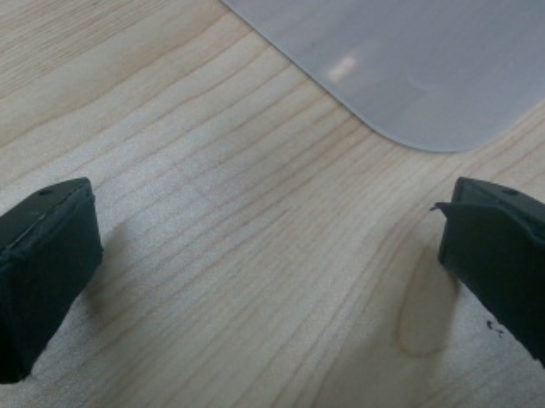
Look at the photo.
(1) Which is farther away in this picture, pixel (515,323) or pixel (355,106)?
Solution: Farther: pixel (355,106)
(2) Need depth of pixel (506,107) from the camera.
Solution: It's roughly 12.4 cm from the lens.
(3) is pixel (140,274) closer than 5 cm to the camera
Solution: No
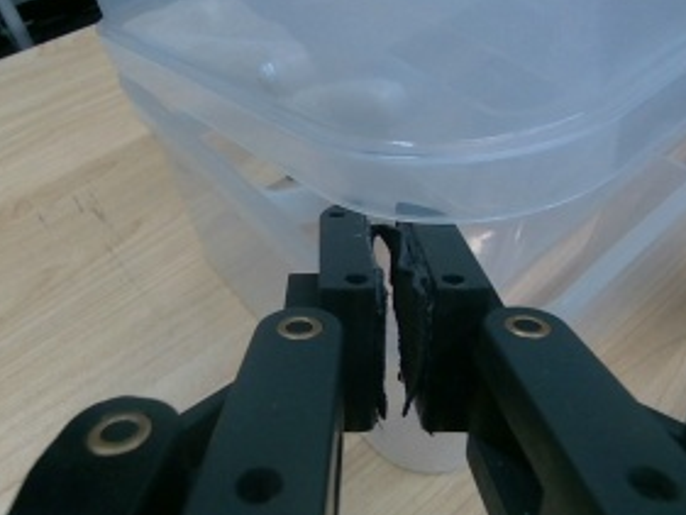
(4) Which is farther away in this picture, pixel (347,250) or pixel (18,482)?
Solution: Farther: pixel (18,482)
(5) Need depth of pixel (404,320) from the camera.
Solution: It's roughly 9.6 cm from the lens.
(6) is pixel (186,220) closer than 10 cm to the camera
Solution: No
